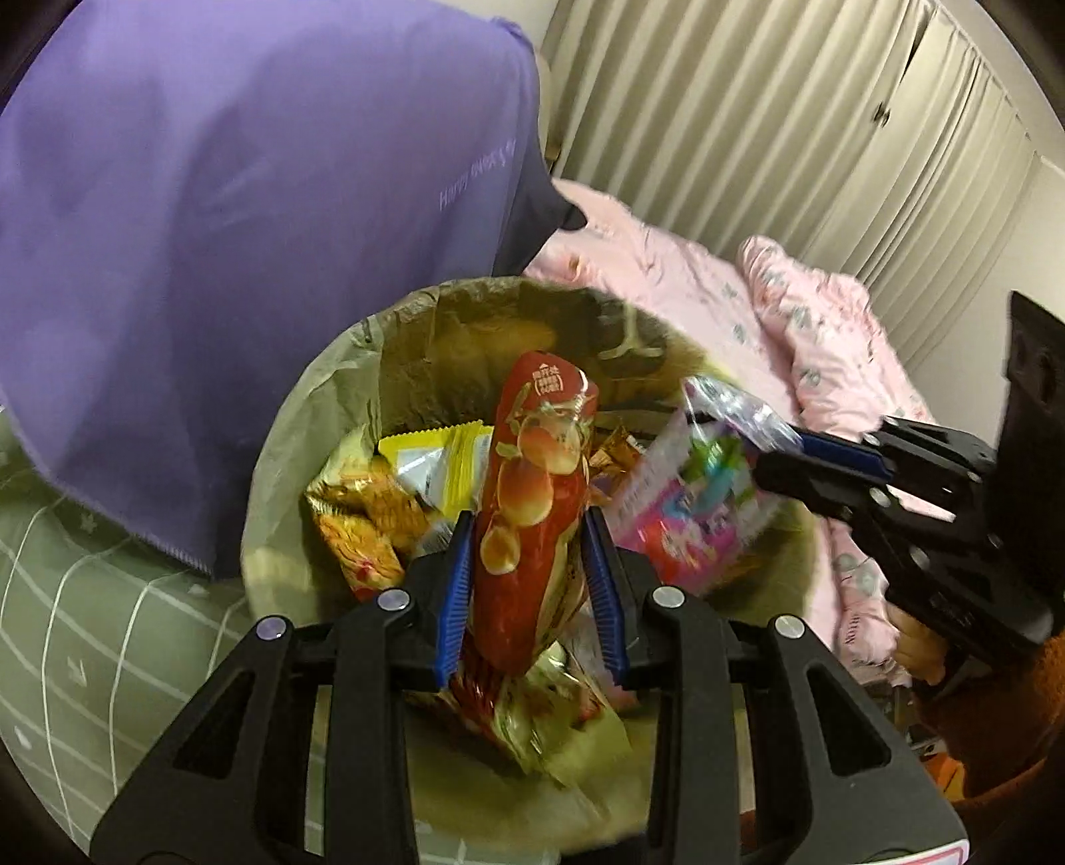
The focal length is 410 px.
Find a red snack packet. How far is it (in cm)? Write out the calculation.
Position in the image: (526, 571)
Endpoints: (481, 510), (580, 517)
Apparent span = √((580 − 481)² + (517 − 510)²) = 99 px
Physical span ≈ 2.7 cm
Depth = focal length × physical span / apparent span = 410 × 2.7 / 99 = 11.2 cm
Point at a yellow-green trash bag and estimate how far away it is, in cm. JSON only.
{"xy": [430, 361], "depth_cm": 18.0}
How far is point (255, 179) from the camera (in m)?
0.145
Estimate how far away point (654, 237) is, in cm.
128.1
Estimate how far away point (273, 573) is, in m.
0.099
